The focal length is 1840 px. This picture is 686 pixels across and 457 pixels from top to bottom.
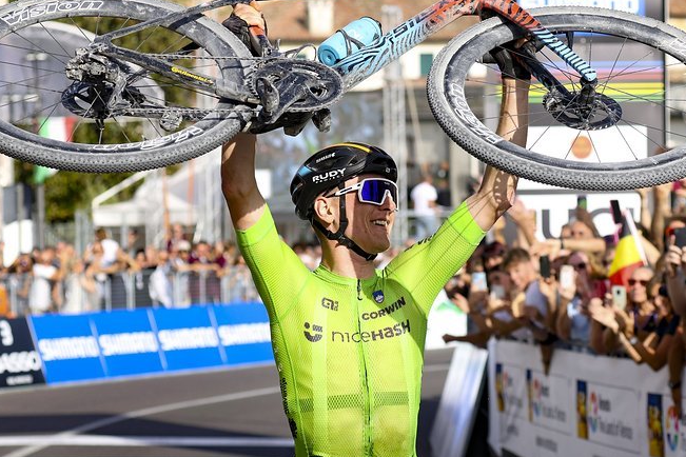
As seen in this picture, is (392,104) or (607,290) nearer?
(607,290)

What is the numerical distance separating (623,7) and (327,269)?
1139 cm

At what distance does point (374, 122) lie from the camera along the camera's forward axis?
55.5 meters

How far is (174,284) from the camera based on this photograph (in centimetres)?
3442

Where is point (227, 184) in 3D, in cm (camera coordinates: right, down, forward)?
(-36, -14, 573)

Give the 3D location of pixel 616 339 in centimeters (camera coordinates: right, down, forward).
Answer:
(202, 82, 1351)

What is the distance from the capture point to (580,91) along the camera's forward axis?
254 inches

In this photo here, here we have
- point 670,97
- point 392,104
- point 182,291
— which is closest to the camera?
point 670,97

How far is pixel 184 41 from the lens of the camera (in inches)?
248

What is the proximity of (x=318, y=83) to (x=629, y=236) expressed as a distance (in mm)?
8896

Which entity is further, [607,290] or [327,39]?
[607,290]

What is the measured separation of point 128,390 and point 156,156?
926 inches

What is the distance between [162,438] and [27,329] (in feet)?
33.3

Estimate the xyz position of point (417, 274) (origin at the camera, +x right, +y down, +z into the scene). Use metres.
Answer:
(0.24, 0.14, 5.80)

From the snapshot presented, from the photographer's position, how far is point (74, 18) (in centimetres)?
617

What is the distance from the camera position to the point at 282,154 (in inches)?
2039

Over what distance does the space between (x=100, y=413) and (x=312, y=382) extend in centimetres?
1941

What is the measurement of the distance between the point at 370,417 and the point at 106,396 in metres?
22.6

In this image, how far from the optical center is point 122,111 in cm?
615

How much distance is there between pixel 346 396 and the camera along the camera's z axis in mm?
5600

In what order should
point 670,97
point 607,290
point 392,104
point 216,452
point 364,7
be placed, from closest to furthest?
point 670,97, point 607,290, point 216,452, point 392,104, point 364,7

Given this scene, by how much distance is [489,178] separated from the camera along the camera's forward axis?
5912 mm

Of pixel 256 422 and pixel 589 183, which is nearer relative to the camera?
pixel 589 183
